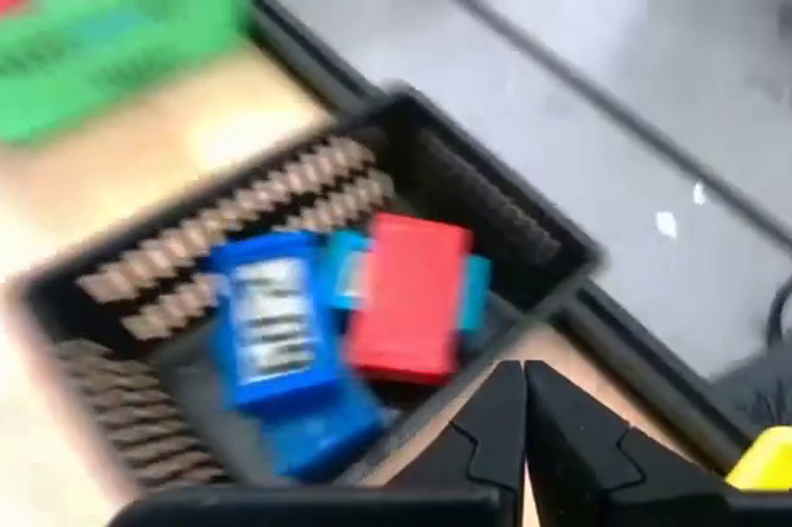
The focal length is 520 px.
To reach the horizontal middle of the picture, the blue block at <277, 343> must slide right.
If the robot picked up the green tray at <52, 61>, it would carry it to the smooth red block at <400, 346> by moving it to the right in the frame.
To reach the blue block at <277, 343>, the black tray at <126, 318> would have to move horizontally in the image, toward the right.
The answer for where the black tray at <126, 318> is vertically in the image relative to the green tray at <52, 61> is down.
